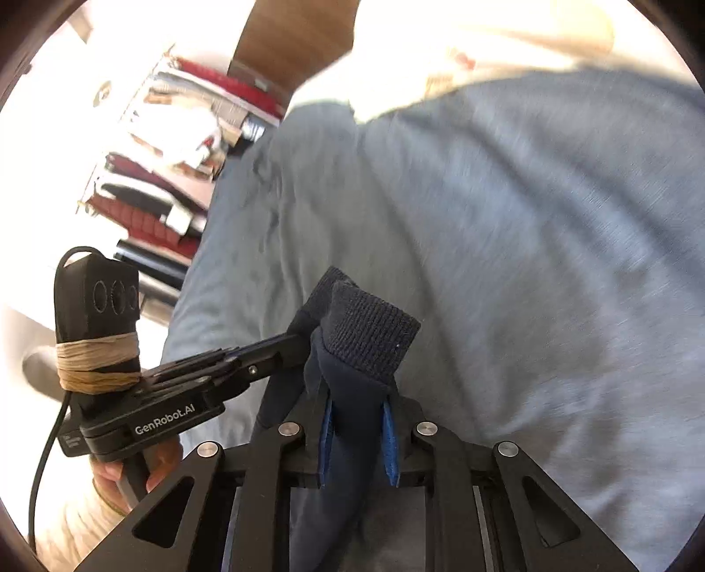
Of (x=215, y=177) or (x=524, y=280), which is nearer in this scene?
(x=524, y=280)

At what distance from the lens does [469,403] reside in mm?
134

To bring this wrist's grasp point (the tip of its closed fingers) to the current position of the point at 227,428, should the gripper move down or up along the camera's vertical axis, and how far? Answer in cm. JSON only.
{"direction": "down", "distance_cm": 15.5}

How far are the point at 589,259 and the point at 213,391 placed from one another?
20.7 cm

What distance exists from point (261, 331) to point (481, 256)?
28.4 cm

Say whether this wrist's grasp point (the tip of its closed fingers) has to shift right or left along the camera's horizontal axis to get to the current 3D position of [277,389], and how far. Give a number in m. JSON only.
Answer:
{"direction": "left", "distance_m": 0.047}

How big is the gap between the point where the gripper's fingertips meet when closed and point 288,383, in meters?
0.048

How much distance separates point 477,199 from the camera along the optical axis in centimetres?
16.2

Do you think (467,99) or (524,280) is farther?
(467,99)

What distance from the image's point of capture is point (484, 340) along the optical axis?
0.138 meters

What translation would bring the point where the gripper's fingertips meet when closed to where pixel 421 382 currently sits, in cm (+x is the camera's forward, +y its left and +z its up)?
(3.7, -4.0, -1.4)

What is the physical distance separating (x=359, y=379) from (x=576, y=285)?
0.116 m

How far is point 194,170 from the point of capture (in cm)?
104.1

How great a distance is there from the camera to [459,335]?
15.2 cm

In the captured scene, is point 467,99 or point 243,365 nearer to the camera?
point 243,365

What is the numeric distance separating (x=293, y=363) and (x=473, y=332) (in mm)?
104

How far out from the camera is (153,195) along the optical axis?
3.175ft

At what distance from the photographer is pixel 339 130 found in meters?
0.341

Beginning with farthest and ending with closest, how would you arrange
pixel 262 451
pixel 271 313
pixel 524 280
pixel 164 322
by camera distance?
pixel 164 322
pixel 271 313
pixel 524 280
pixel 262 451

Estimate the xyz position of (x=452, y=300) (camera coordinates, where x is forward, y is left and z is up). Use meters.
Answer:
(0.162, -0.059, 0.002)

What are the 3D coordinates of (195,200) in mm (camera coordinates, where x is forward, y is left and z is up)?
(1143, 823, 527)

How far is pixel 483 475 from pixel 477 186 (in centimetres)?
17.2

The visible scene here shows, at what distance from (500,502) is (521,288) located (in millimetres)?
112

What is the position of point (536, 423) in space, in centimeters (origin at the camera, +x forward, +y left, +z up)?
(10.2, -8.7, -5.8)

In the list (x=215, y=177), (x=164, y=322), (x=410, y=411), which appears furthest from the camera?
(x=164, y=322)

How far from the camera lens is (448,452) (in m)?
0.066

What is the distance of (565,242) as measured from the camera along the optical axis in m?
0.112
